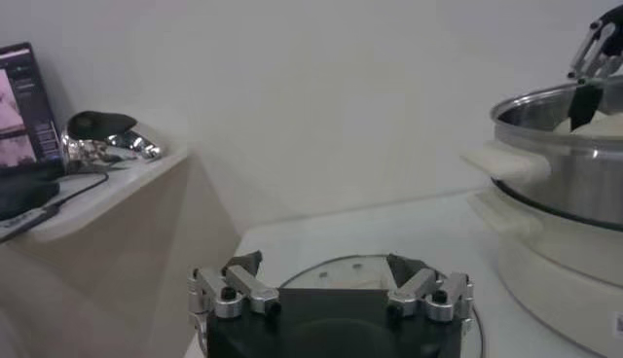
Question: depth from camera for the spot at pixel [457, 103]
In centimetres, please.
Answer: 60.7

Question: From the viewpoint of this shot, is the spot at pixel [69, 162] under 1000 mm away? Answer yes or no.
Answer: yes

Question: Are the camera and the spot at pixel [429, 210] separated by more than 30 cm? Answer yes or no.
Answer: yes

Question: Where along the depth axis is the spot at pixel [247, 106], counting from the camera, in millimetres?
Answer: 636

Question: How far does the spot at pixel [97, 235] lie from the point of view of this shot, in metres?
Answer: 0.763

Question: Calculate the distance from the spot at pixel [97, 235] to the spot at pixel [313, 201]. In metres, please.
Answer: 0.531

